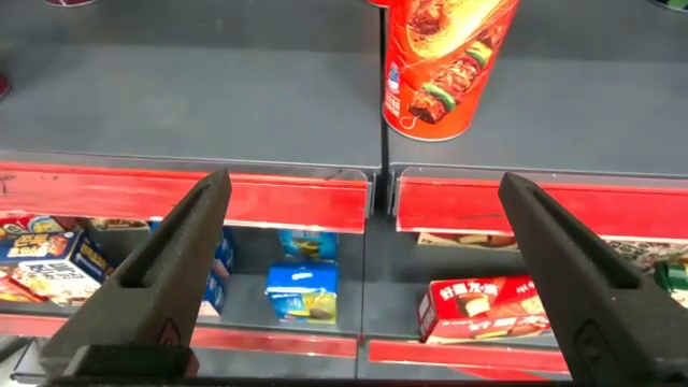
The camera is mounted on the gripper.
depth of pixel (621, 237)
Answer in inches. Around 9.2 in.
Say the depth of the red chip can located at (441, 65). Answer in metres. That's 0.200 m.
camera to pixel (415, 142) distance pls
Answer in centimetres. Maybe 24.2 cm.
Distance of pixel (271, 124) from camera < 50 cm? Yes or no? yes
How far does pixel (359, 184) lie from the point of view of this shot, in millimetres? Roughly 227 mm.
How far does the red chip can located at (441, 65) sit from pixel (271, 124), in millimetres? Straight line: 126 mm.
